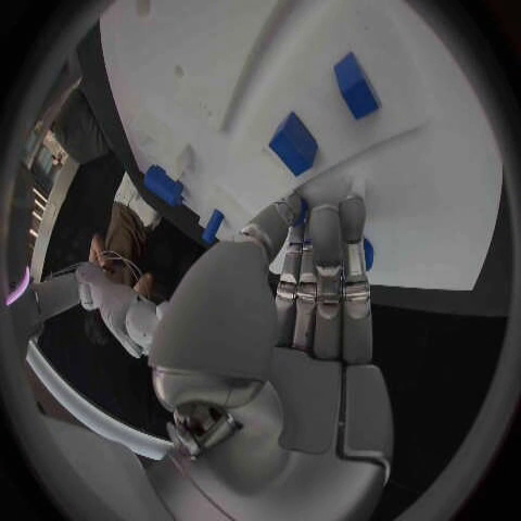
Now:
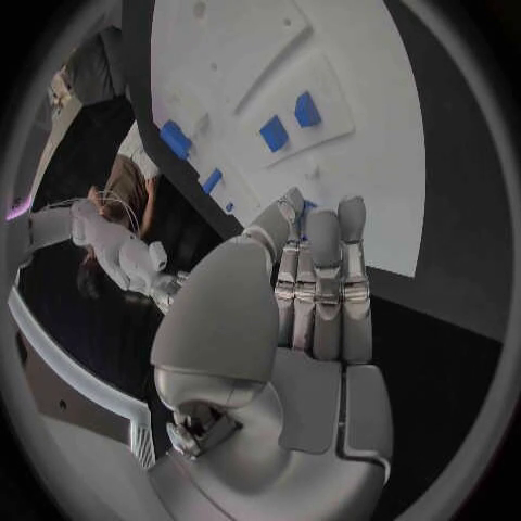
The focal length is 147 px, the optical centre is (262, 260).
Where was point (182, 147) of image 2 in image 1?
[171, 192]
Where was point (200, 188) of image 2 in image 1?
[202, 231]
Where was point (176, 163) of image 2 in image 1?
[170, 208]
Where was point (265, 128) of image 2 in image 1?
[278, 138]
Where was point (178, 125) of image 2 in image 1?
[162, 168]
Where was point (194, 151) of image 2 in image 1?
[187, 193]
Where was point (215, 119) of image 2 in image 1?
[200, 149]
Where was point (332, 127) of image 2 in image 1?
[396, 117]
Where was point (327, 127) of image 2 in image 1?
[386, 118]
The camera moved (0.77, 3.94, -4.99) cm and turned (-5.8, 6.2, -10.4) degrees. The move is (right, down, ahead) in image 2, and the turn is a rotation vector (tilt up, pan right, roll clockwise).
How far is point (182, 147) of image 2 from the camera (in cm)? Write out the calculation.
Match in image 1: (171, 192)
Lens distortion: too large to triangulate
Estimated depth ~ 21.0 cm
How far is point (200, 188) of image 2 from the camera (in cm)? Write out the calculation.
Match in image 1: (202, 231)
Lens distortion: too large to triangulate
Estimated depth ~ 42.7 cm
